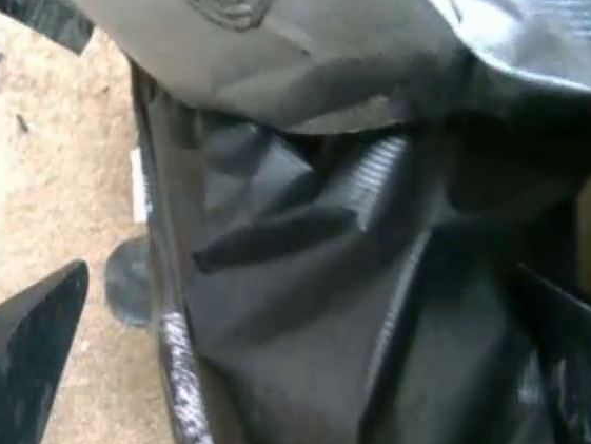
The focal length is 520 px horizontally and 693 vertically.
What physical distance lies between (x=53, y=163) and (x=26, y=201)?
32 millimetres

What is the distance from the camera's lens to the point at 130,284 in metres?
0.395

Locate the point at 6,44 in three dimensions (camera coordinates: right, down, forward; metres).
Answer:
(-0.251, -0.115, 0.437)

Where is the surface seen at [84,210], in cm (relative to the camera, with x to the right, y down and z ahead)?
(-17.0, -0.7, 40.5)

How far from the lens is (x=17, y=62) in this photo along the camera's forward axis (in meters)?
0.433

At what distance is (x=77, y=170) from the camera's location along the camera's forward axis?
16.36 inches

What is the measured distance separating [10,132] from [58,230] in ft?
0.257

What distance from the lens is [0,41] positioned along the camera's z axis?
1.430ft

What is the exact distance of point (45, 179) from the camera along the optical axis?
40.5 centimetres

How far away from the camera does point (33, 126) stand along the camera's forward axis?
0.418 meters

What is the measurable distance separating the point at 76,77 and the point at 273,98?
0.387 metres

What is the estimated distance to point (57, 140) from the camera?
420mm

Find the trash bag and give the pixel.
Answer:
(342, 372)

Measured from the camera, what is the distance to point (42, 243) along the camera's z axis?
15.20 inches
